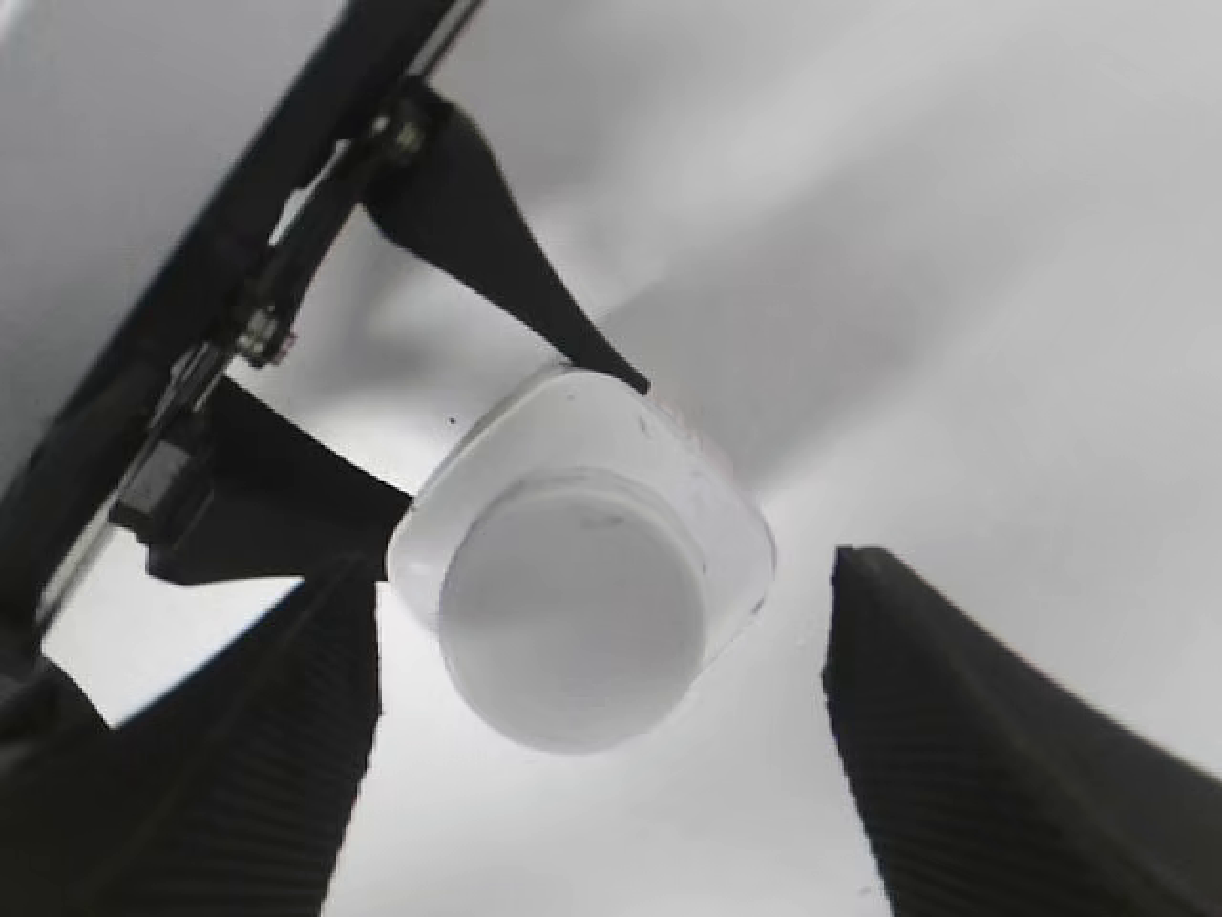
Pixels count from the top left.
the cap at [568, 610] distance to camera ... 5.4 in.
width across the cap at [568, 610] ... 1.5 in.
